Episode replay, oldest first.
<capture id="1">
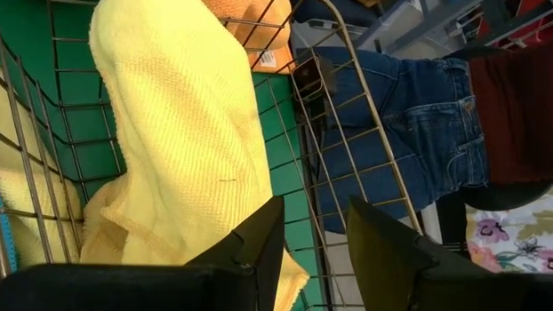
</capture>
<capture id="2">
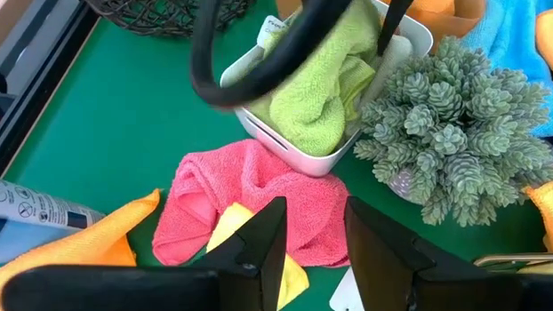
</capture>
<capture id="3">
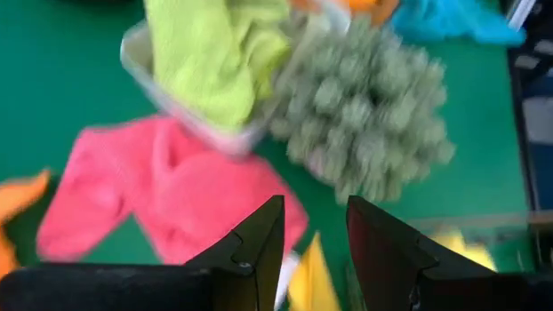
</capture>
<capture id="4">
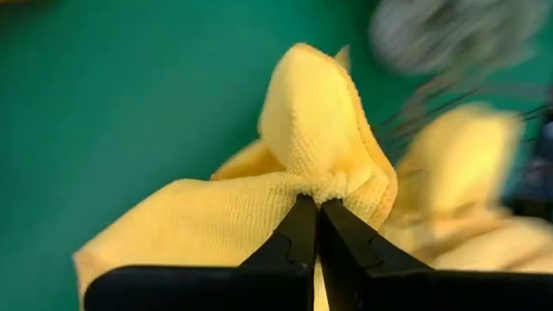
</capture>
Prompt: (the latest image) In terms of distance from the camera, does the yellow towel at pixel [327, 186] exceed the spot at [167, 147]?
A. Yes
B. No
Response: B.

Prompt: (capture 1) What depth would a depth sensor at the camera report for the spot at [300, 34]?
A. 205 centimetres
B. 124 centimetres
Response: B.

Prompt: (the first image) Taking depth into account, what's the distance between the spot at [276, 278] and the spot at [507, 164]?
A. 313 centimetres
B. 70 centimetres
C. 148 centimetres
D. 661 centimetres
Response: B.

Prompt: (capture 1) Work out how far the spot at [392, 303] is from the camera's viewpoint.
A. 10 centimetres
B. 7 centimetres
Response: B.

